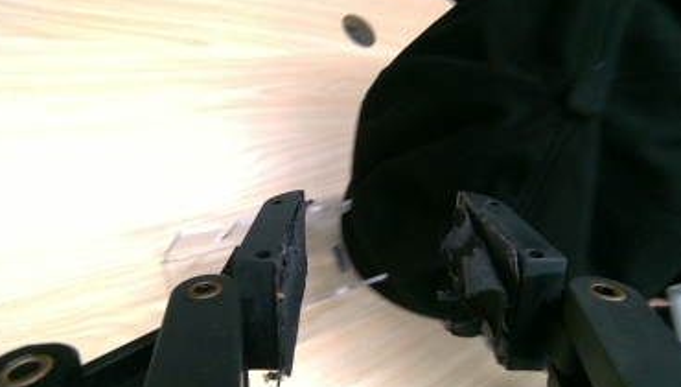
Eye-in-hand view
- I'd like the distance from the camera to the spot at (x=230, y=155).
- 35.9 centimeters
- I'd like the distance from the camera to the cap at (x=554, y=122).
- 18.0 centimeters
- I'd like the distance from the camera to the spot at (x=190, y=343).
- 5.7 centimeters
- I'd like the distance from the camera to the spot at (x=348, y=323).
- 35.6 centimeters
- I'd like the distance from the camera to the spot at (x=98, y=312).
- 26.6 centimeters
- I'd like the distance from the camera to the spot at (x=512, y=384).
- 43.0 centimeters
